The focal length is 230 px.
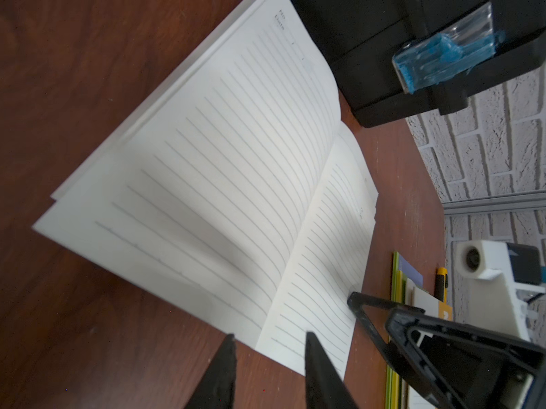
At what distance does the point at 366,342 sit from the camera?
0.274 metres

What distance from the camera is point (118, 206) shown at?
0.363 ft

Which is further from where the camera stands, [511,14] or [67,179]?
[511,14]

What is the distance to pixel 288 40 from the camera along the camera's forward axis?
0.204m

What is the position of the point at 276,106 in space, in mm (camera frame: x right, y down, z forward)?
(3, -71, 180)

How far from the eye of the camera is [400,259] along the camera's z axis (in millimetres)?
371

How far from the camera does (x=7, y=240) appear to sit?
8.6 centimetres

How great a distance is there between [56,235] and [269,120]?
13.7cm

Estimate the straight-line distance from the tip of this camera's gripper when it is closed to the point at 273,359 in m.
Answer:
0.093

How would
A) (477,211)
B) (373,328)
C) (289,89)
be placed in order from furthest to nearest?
(477,211)
(373,328)
(289,89)

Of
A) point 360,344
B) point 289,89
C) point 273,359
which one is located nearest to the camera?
point 273,359

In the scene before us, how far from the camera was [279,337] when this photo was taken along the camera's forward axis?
0.173 m

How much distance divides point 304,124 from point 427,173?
21.68 inches

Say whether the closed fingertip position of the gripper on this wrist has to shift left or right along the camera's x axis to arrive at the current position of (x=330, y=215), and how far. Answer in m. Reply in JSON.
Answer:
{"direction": "right", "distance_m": 0.059}

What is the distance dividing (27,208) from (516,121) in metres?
0.760

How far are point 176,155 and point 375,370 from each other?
32.9 centimetres

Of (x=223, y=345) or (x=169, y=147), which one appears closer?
(x=223, y=345)

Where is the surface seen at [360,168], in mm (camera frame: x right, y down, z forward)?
(113, -43, 299)

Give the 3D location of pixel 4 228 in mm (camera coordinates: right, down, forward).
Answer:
(-102, 9, 86)

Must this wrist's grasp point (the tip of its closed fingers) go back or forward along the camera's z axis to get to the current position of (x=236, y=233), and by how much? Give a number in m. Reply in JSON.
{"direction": "forward", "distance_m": 0.052}

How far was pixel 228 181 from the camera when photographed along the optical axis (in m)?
0.146

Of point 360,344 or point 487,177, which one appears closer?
point 360,344

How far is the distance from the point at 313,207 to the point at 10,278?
0.622 feet

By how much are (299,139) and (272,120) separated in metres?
0.032

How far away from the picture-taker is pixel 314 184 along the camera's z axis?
0.217m

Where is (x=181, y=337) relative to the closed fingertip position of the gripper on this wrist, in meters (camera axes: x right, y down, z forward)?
(-0.051, 0.017, 0.032)

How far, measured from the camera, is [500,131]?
525mm
